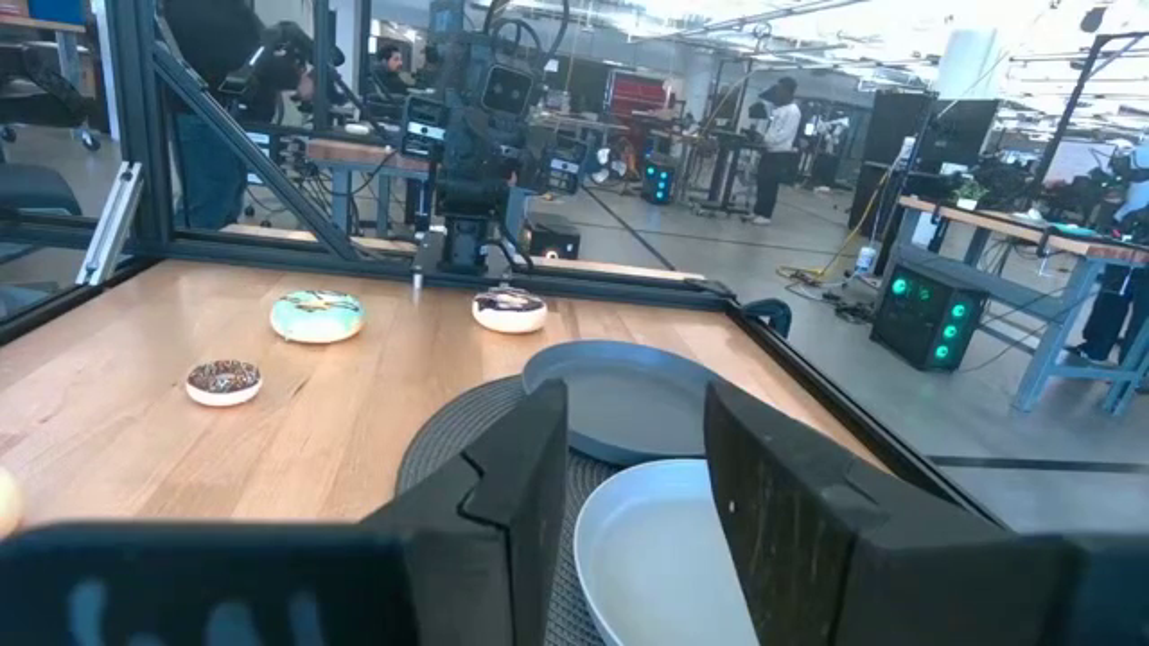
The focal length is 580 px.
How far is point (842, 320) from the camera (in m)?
3.243
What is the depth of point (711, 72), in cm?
414.5
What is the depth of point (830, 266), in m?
3.590
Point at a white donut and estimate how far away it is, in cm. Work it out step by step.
Location: (508, 311)
Endpoints: (473, 310), (546, 310)
Span in pixels = 546 - 473 = 73 px
True span: about 8.1 cm
Depth = focal length * true span / span in pixels = 580 * 8.1 / 73 = 64.4 cm
